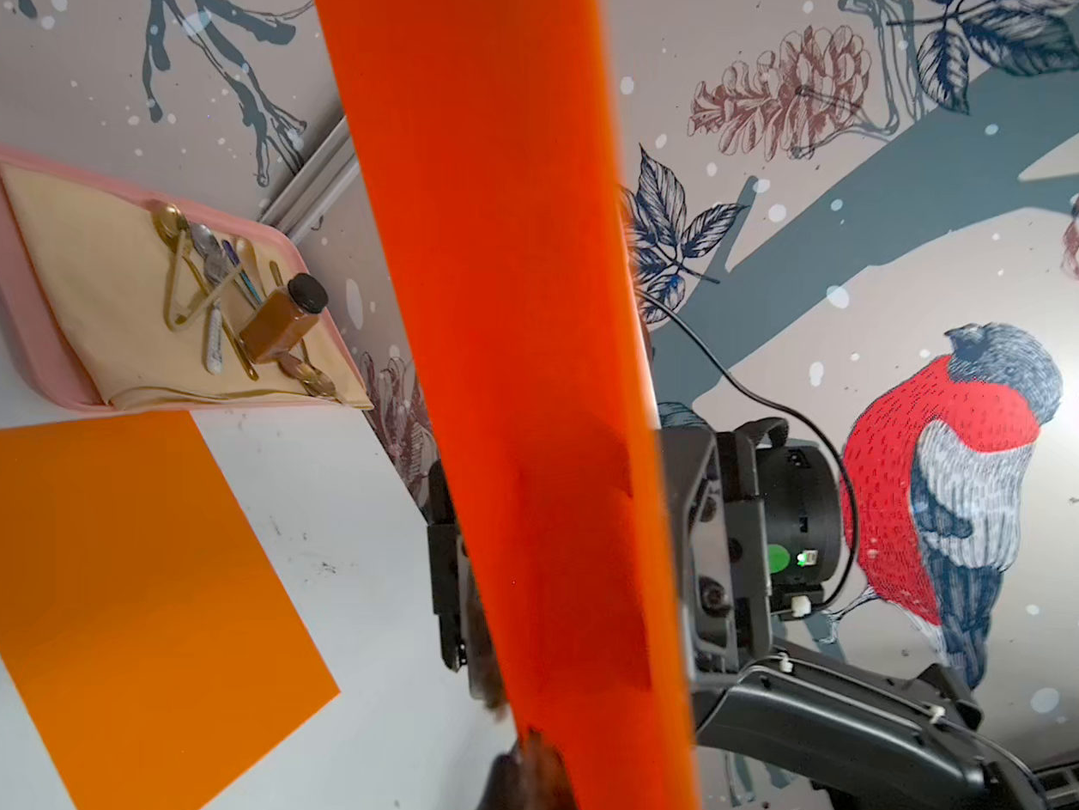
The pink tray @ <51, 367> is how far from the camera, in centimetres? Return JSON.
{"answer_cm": 47.1}
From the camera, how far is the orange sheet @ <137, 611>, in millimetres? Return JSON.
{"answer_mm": 434}
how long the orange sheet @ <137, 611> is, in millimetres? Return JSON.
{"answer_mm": 292}
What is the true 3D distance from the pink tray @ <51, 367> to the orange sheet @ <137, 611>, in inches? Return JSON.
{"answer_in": 8.0}
